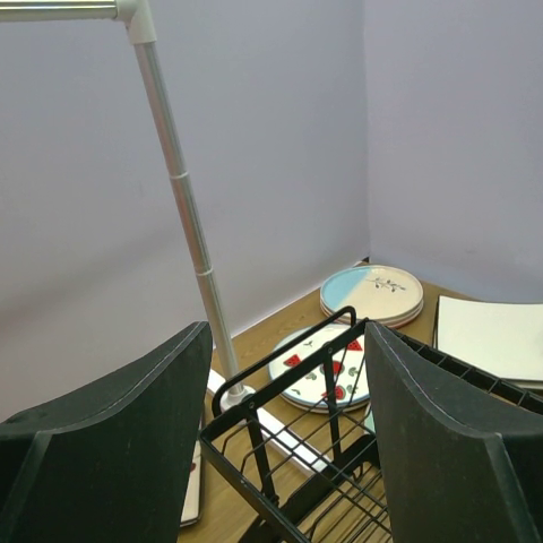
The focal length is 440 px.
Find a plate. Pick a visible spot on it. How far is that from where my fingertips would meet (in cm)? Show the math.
Where the fingertips would meet: at (285, 332), depth ≈ 14.9 cm
Plate: at (384, 293), depth ≈ 90.5 cm
Ahead = object depth - fingertip depth = 90.5 - 14.9 = 75.6 cm
Right of the fingertips ≈ 16.8 cm
Down from the fingertips ≈ 1.5 cm
Distance = √(ahead² + right² + down²) = √(75.6² + 16.8² + 1.5²) = 77.5 cm
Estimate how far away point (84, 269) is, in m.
0.644
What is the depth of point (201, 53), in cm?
67.1
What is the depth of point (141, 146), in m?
0.650
